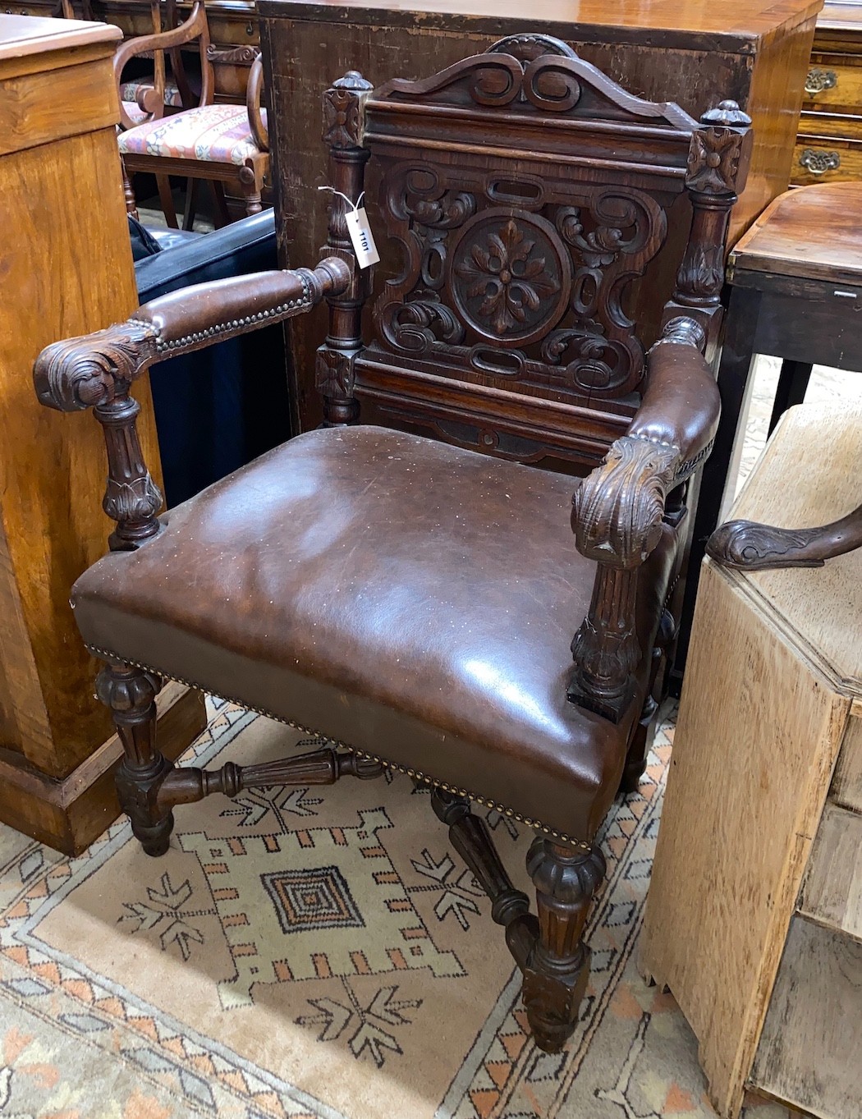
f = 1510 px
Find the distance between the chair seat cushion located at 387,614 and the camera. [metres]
1.53 metres

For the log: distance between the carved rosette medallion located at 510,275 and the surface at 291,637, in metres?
0.56 metres

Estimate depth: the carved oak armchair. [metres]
1.66 metres

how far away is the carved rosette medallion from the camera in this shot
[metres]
1.82 metres

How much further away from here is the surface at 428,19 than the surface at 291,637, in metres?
0.24 metres

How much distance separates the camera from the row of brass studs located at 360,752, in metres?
1.55 metres

